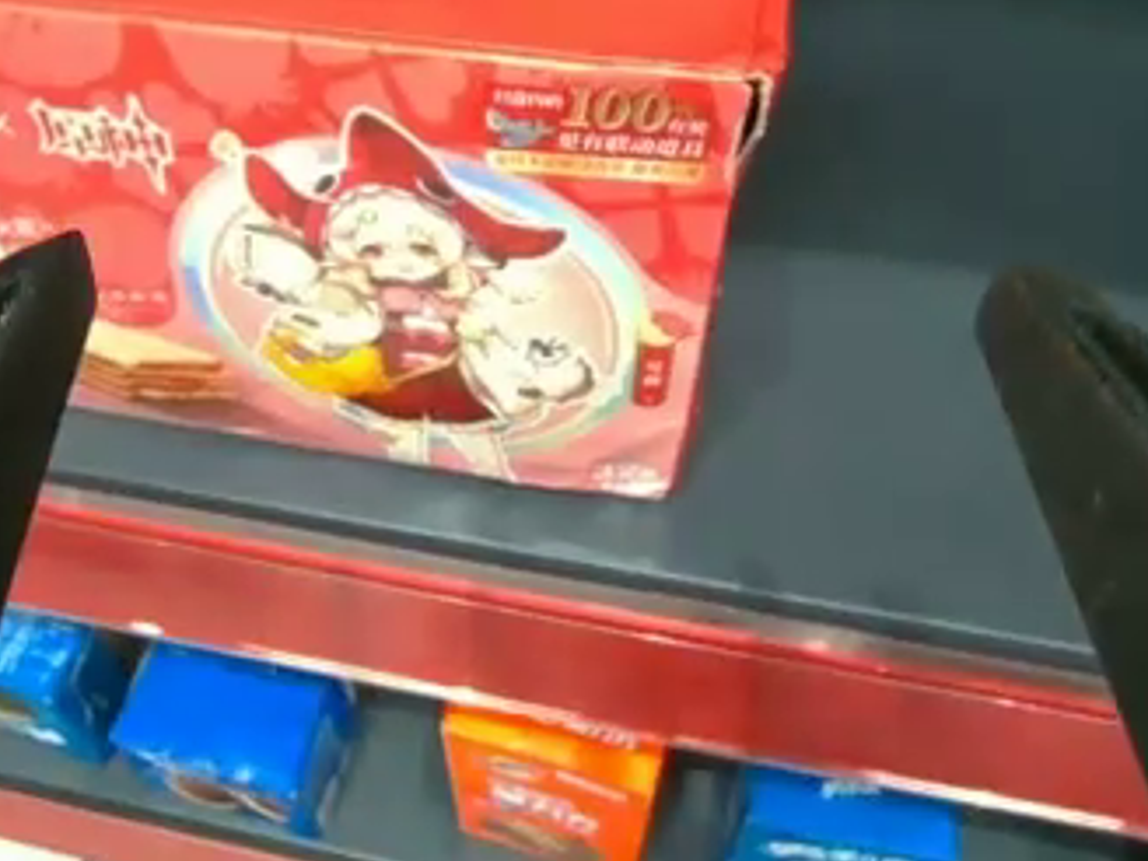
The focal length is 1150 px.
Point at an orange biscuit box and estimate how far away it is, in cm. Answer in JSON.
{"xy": [558, 778], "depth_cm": 54.1}
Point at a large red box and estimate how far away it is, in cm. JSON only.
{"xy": [348, 54], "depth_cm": 21.3}
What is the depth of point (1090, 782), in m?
0.29
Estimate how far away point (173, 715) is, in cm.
62.1
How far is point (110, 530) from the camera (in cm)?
33.0
